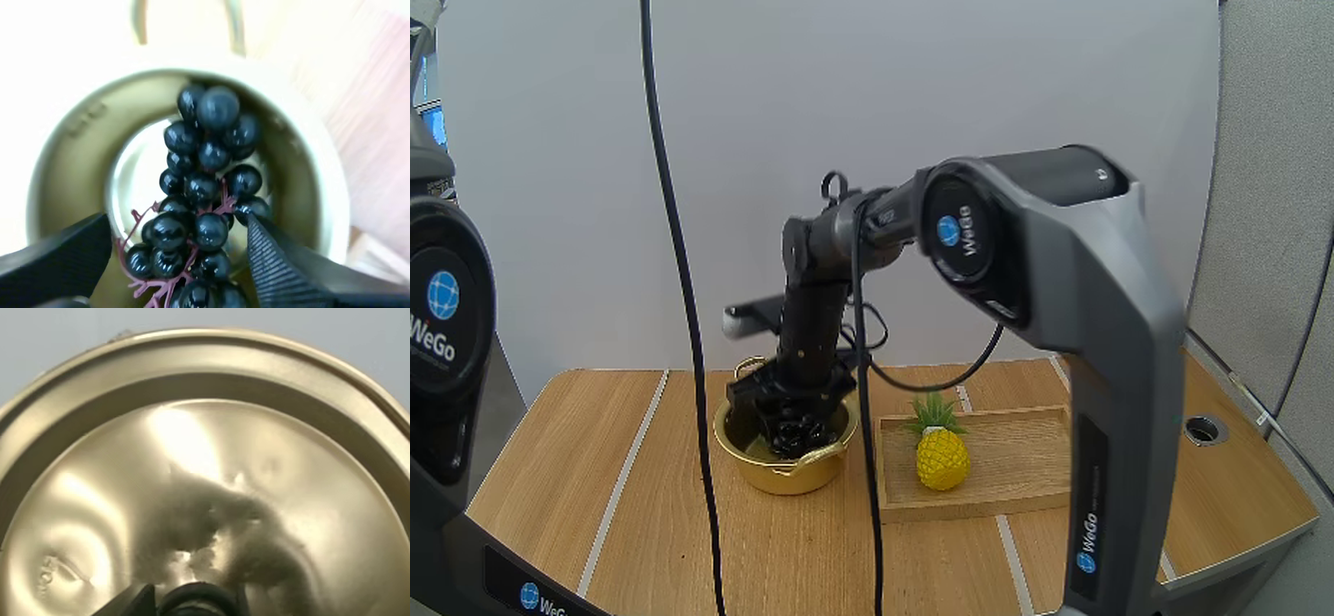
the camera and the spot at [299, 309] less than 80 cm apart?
Yep.
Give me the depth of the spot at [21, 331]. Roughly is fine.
46 cm.
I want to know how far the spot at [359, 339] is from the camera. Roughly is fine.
42 cm.
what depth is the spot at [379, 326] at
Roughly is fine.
42 cm.
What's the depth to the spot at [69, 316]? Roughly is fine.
45 cm.
